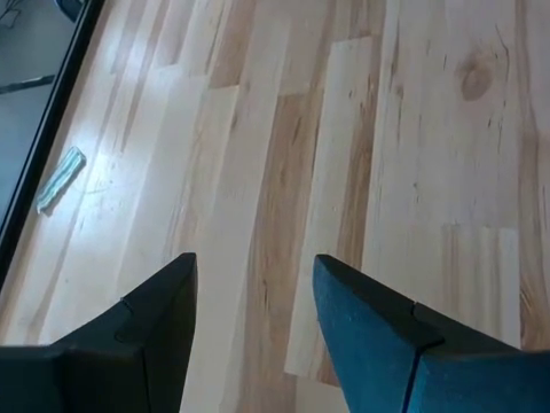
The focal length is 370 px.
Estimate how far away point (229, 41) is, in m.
0.400
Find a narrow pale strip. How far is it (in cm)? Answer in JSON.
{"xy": [61, 181], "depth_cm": 45.9}
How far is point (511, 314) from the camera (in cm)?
20.9
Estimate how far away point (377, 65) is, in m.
0.304
